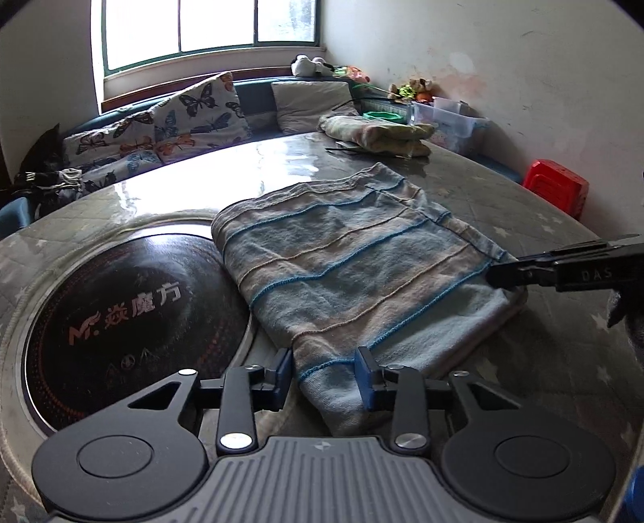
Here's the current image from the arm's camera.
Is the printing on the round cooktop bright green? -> No, the printing on the cooktop is a pinkish red, not green.
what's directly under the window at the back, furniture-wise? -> A blue sofa with patterned cushions on it is below the window.
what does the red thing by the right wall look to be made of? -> Plastic
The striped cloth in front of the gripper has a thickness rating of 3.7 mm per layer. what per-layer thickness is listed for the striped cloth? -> The striped cloth is listed at 3.7 mm per layer.
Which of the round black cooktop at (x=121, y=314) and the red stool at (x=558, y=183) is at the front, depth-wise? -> The round black cooktop.
